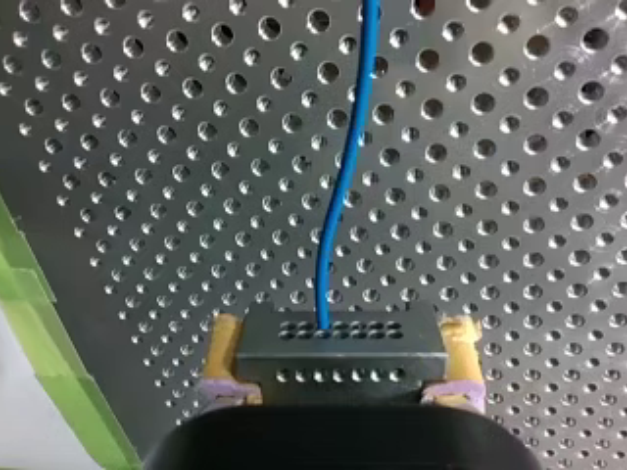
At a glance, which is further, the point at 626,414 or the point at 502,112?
the point at 626,414

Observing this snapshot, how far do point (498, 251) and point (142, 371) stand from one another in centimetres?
23.8

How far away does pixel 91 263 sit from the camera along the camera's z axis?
33.2 centimetres

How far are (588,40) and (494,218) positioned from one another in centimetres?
8.3

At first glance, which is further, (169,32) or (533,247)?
(533,247)

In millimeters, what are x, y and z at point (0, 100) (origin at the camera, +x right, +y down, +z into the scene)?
(-144, -62, 280)

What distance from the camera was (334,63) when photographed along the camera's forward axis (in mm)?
239

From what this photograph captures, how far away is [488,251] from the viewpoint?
0.908 feet

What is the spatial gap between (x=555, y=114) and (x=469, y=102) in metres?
0.034

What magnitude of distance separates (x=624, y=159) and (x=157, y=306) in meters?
0.250

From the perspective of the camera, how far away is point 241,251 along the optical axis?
306 mm

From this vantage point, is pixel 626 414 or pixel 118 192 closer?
pixel 118 192

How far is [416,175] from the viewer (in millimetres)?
265

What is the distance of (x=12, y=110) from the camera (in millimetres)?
283

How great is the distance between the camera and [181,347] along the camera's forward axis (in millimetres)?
360

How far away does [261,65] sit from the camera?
0.245m

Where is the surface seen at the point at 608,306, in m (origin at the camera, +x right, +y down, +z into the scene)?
(0.143, 0.035, 0.282)

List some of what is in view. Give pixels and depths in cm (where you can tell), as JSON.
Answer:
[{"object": "blue cable", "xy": [339, 196]}, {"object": "black connector block", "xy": [339, 369], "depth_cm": 11.3}]
